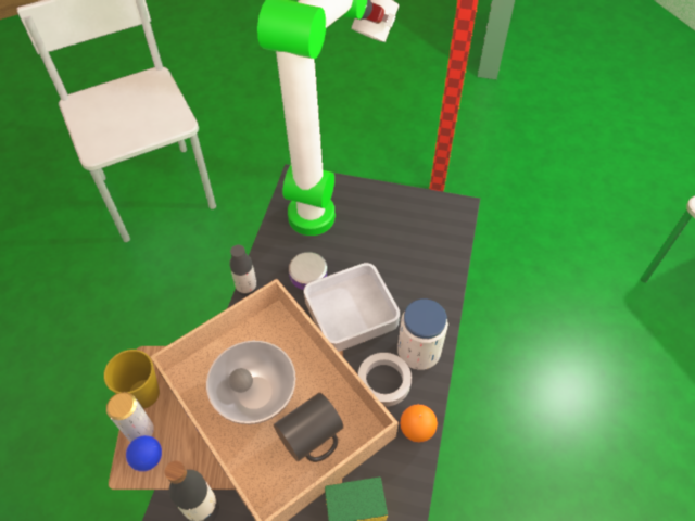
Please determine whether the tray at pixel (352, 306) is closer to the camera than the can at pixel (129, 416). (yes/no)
no
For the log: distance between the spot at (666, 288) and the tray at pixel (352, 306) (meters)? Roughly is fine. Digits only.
1.7
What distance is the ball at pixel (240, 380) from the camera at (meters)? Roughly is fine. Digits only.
1.3
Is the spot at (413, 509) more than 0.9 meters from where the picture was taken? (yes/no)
yes
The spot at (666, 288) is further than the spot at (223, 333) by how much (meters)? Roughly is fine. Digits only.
1.2
